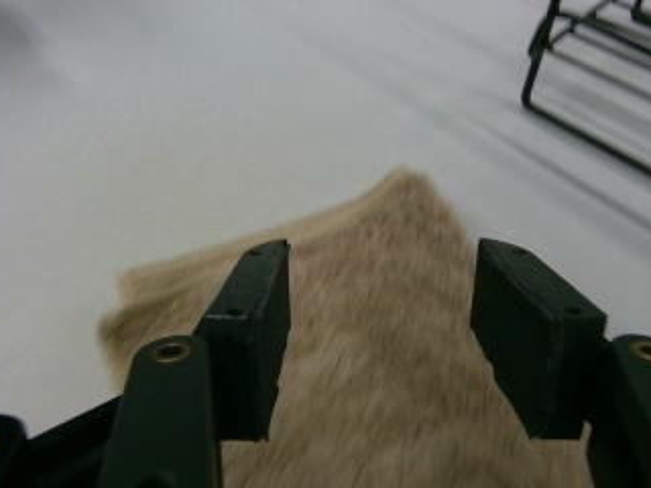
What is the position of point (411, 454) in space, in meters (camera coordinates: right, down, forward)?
(0.026, 0.063, 0.130)

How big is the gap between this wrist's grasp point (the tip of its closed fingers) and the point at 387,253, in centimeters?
5.7

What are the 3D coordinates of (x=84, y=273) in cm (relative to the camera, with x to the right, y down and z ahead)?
(-10.1, 1.2, 18.8)

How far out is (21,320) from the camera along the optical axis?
0.178 meters

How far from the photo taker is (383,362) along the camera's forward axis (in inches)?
5.69

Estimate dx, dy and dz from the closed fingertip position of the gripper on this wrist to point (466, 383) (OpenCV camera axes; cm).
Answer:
(2.9, 3.3, 1.9)

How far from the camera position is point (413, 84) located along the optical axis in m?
0.235

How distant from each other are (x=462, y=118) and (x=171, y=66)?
171 millimetres

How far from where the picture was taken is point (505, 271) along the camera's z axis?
0.086 meters

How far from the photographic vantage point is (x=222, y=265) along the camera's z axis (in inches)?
7.04

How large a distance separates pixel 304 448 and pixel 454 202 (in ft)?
0.383

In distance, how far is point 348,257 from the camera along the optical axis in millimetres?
168

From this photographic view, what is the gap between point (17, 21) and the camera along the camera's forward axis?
0.306m

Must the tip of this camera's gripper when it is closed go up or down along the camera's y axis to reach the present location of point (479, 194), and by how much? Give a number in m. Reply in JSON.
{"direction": "up", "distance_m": 0.030}

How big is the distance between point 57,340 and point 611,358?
181 mm

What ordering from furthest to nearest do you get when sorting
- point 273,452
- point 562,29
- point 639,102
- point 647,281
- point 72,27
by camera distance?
point 72,27 → point 562,29 → point 639,102 → point 647,281 → point 273,452

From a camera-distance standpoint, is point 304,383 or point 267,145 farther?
point 267,145

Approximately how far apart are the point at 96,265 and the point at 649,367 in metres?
0.192

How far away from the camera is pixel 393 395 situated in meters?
0.139

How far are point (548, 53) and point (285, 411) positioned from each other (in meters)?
0.233

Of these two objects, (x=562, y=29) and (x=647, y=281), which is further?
(x=562, y=29)

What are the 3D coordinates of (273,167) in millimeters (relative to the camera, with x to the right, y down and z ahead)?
(-24, -36, 211)

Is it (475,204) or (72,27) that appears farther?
(72,27)

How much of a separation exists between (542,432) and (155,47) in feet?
0.955

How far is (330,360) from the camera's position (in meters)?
0.144

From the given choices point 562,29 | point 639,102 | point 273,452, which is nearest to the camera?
point 273,452

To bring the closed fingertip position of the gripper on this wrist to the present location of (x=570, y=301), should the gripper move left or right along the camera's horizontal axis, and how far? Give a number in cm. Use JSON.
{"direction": "right", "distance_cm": 2.8}
